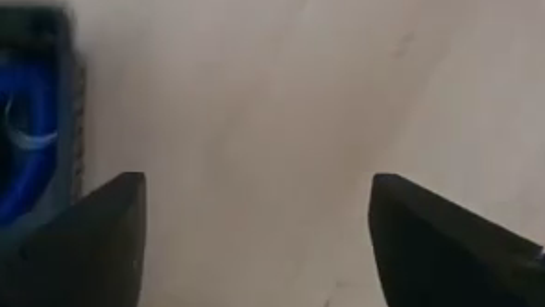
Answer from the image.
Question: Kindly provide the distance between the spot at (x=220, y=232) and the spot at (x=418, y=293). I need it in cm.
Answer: 14.0 cm

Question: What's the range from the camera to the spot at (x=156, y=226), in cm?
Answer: 22.6 cm

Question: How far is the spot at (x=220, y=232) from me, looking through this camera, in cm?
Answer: 22.5 cm

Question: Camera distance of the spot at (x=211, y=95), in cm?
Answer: 21.8 cm

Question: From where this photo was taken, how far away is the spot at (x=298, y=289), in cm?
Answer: 22.8 cm

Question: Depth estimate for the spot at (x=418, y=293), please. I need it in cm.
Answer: 9.2 cm

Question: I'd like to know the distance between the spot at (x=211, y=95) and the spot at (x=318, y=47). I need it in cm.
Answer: 4.2 cm

